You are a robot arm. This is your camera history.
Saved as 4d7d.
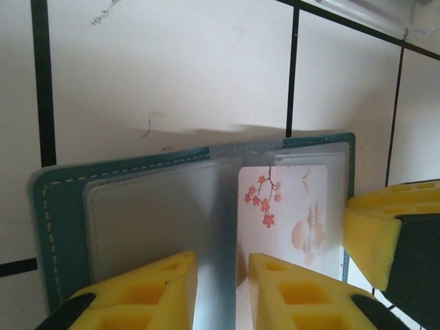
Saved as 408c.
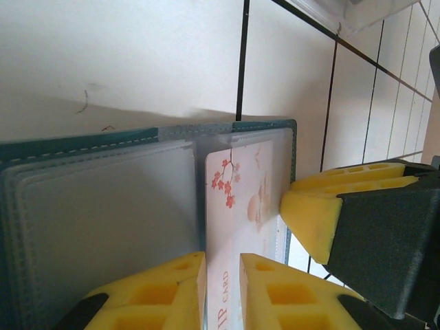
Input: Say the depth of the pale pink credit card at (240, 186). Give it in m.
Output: 0.127 m
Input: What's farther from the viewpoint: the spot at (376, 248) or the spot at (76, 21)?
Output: the spot at (376, 248)
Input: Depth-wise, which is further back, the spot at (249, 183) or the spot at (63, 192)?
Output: the spot at (249, 183)
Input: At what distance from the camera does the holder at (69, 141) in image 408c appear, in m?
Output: 0.076 m
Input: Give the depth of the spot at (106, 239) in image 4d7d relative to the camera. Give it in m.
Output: 0.082 m
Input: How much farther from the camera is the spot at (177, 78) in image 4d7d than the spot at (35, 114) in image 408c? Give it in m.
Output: 0.028 m
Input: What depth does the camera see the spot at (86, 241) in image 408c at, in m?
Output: 0.080 m
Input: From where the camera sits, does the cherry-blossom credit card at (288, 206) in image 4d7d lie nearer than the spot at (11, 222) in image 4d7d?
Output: no
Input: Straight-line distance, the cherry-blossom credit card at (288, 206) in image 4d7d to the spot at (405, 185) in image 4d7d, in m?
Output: 0.083 m
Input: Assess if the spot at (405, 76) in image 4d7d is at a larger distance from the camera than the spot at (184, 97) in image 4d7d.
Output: yes
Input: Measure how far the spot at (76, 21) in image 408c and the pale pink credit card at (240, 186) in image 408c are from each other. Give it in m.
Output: 0.088 m
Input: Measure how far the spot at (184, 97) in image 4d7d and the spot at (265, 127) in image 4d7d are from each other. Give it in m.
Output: 0.042 m
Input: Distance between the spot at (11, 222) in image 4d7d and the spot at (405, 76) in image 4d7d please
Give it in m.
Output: 0.229 m
